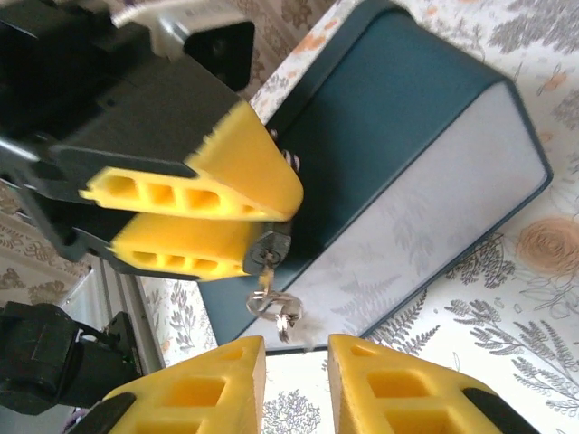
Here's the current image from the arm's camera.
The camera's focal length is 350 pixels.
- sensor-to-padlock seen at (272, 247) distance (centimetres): 13
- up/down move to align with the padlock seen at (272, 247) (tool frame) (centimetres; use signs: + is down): -1
